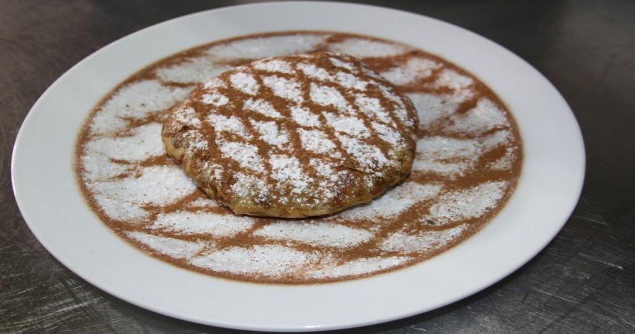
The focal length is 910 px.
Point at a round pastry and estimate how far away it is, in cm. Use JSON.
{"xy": [293, 135], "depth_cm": 46.9}
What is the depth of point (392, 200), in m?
0.46
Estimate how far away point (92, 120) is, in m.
0.50
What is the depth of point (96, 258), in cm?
41.0
